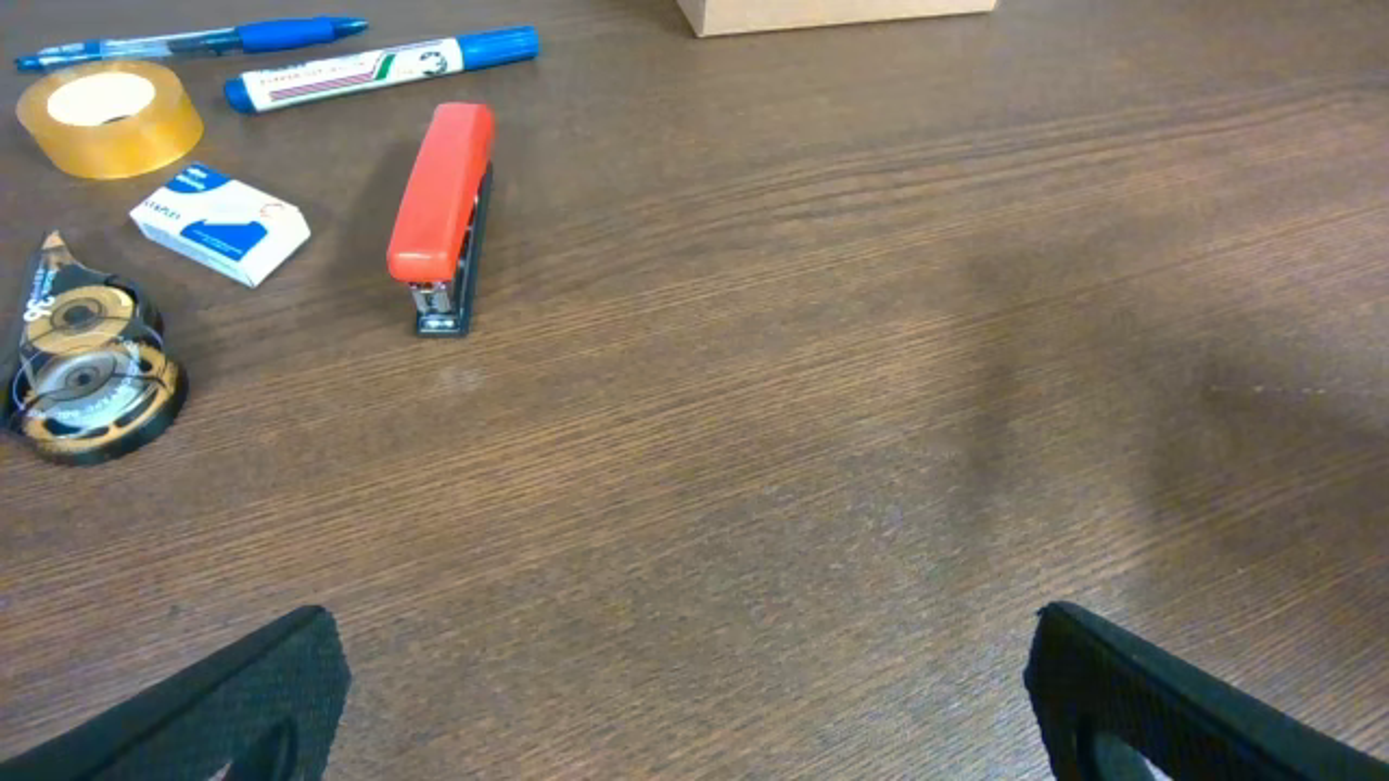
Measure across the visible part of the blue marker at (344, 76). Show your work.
Actual size ~ 13.8 cm
Edges: (227, 97), (539, 42)
Size in the image = sqrt((539 - 227)**2 + (97 - 42)**2) = 317 px
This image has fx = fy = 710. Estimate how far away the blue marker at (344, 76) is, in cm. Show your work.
Depth = focal length * actual size / size in the image = 710 * 13.8 / 317 = 30.9 cm
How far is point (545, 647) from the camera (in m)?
0.19
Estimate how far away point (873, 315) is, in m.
0.28
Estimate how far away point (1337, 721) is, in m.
0.20
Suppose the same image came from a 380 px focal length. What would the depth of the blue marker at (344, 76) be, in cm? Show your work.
Depth = focal length * actual size / size in the image = 380 * 13.8 / 317 = 16.5 cm
